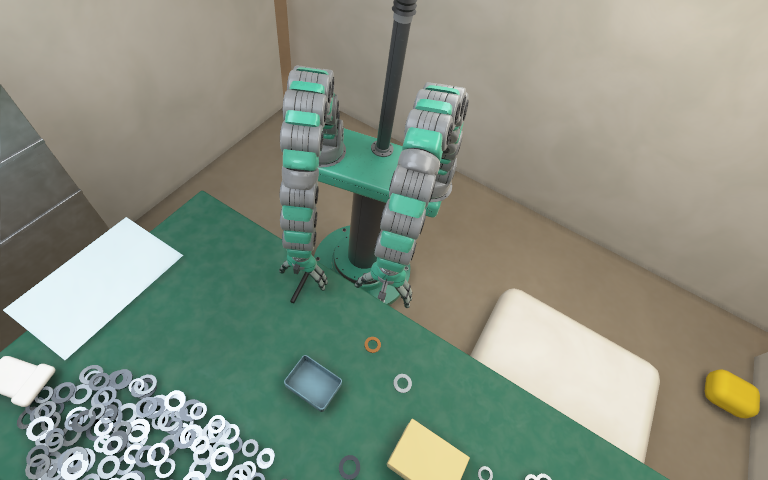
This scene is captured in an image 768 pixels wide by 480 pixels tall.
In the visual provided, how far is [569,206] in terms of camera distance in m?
2.522

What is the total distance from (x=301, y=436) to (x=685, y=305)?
2396 mm

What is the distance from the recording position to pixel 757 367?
87.64 inches

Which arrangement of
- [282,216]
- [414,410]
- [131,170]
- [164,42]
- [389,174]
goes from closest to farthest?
[282,216], [414,410], [389,174], [164,42], [131,170]

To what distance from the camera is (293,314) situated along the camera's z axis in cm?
132.4

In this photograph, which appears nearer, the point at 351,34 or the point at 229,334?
the point at 229,334

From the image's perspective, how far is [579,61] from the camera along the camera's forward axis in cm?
193.0

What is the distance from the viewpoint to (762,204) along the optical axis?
193.4cm

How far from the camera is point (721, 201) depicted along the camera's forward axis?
6.639ft

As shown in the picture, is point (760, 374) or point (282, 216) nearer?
point (282, 216)

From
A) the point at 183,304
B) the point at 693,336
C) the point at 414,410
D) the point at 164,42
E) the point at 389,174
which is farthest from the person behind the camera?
the point at 693,336

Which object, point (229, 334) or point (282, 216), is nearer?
point (282, 216)

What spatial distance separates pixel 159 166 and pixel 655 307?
2930 mm

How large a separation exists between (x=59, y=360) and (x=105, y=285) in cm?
24.1

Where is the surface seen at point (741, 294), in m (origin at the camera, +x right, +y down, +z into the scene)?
(2.017, 0.308, 2.312)

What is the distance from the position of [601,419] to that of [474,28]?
195.6 cm

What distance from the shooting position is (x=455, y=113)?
0.937 m

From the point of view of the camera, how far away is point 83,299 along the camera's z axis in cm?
126.2

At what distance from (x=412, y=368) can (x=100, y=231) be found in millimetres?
1403

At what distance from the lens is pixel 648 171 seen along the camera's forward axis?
2.114 meters

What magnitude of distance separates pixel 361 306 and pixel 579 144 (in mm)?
1592

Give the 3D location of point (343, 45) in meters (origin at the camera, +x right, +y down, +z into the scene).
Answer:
(-0.257, -1.232, 2.596)

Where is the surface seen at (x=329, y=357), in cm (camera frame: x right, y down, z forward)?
(-16.8, 36.2, 126.1)
